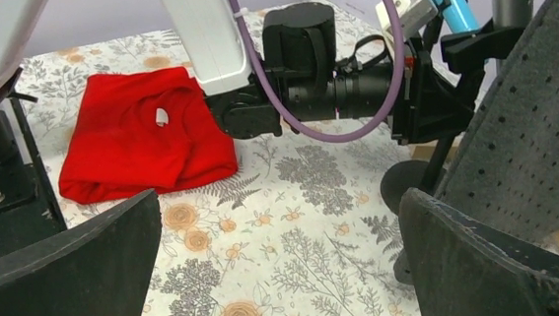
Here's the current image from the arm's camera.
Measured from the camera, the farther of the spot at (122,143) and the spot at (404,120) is the spot at (122,143).
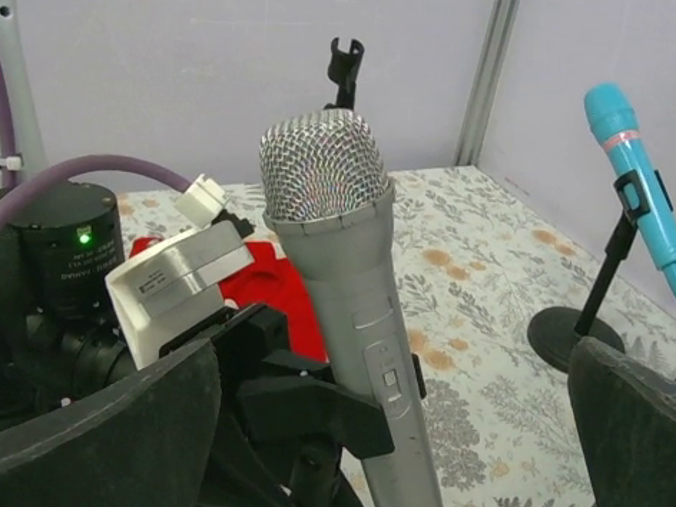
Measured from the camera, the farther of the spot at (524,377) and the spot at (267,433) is the spot at (524,377).
